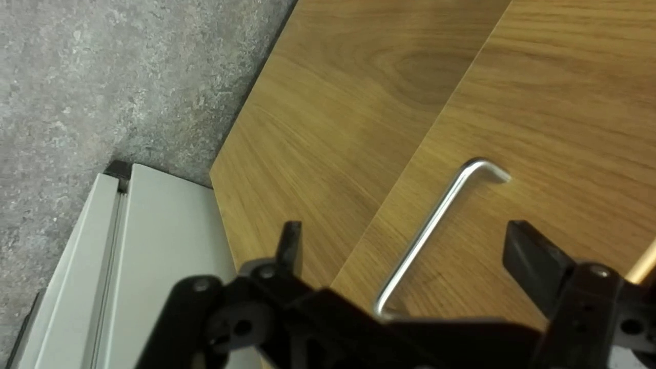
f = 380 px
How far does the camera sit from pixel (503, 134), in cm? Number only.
21.9
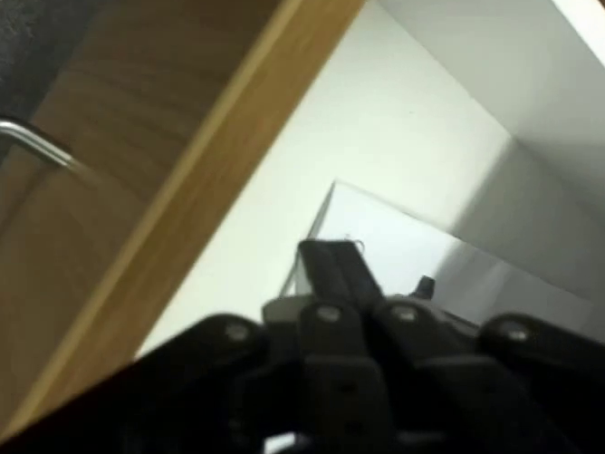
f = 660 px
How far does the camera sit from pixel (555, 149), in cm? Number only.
35.7
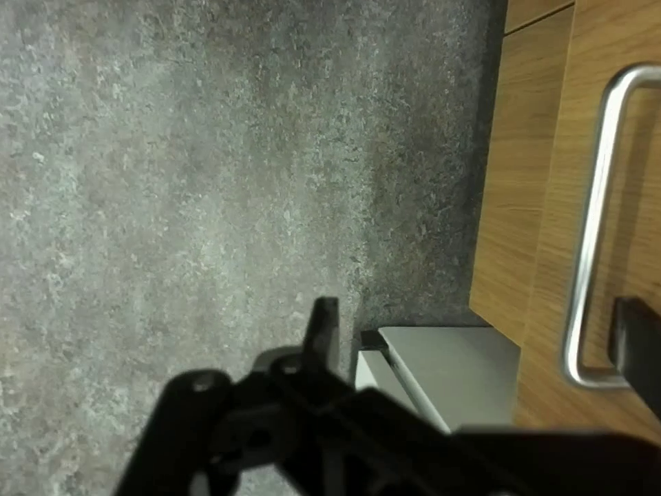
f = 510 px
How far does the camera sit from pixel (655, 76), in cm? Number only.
19.2
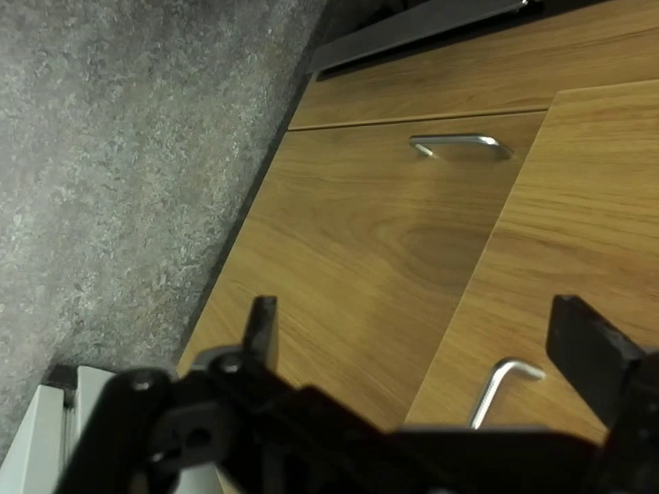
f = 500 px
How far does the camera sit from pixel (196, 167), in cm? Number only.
92.2
